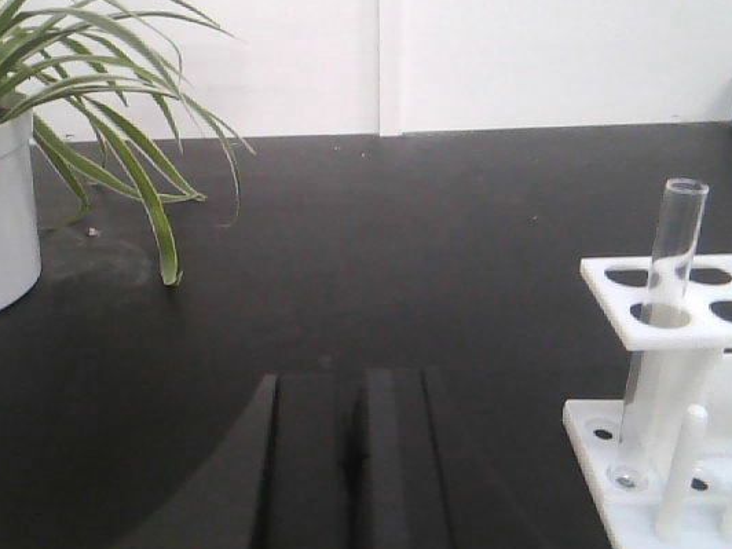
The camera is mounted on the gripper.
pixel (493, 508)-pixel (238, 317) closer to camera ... pixel (493, 508)
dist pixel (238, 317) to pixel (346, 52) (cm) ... 45
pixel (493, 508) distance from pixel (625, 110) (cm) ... 87
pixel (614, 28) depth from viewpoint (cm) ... 81
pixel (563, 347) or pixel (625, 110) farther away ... pixel (625, 110)
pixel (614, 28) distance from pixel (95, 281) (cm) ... 66
